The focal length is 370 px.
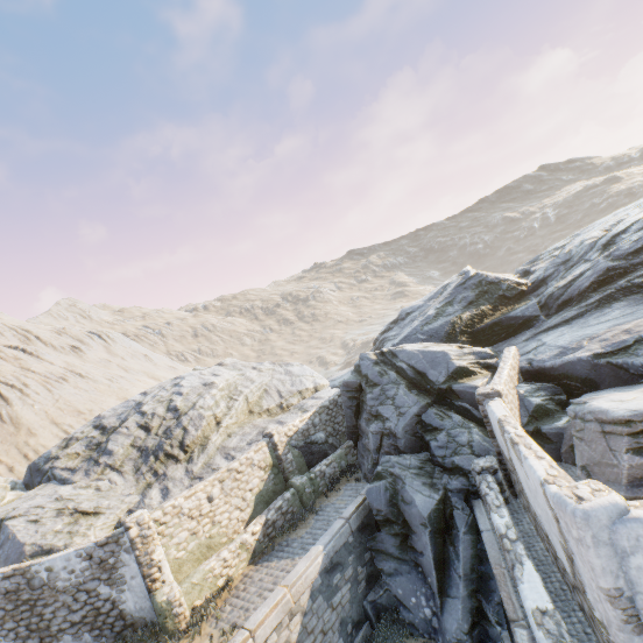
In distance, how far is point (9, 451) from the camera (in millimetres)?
34654

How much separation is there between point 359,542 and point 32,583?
10.3m

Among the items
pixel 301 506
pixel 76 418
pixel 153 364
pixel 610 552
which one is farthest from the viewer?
pixel 153 364

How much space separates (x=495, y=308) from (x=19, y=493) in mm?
25920

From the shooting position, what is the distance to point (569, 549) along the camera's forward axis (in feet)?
19.4

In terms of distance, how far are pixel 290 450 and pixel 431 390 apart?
6.51m

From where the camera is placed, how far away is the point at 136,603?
10.8 m

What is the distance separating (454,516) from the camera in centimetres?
1157

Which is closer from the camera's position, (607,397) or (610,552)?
(610,552)

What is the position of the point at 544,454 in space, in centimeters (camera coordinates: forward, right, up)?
(723, 426, -256)

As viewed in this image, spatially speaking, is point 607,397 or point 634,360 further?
point 634,360

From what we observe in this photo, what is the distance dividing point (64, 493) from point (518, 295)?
80.0 feet

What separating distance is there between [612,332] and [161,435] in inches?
802

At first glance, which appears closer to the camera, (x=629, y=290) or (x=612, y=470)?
(x=612, y=470)

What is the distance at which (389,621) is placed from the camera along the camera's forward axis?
1209cm

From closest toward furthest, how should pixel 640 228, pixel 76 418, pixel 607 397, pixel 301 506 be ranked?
pixel 607 397 → pixel 301 506 → pixel 640 228 → pixel 76 418

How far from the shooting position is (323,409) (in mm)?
18429

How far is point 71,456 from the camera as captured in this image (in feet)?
64.9

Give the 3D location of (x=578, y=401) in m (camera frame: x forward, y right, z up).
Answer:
(11.10, 7.52, -2.35)

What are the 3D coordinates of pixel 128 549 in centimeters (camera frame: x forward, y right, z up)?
(1077, -567, -671)

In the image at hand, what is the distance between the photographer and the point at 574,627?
22.5 feet

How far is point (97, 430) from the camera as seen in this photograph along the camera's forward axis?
71.6ft

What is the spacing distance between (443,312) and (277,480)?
11.7 m
